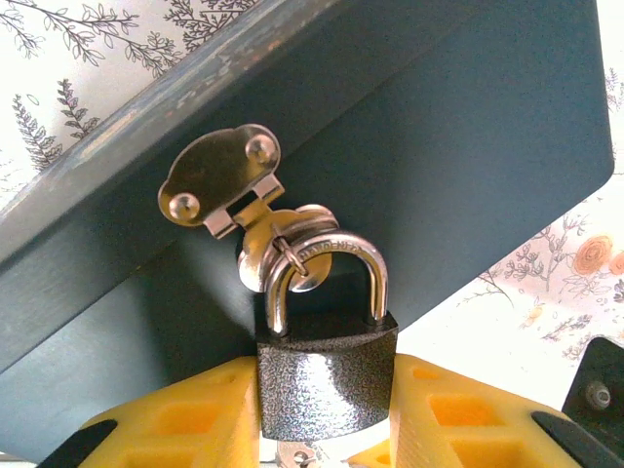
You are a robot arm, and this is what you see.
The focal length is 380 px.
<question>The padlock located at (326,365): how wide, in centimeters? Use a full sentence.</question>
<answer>Edge to edge, the padlock located at (326,365) spans 3.1 cm.</answer>
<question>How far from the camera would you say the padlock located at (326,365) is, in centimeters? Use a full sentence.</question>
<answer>The camera sees the padlock located at (326,365) at a depth of 8.0 cm.</answer>
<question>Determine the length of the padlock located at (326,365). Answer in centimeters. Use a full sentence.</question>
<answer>The longest measurement of the padlock located at (326,365) is around 4.6 cm.</answer>
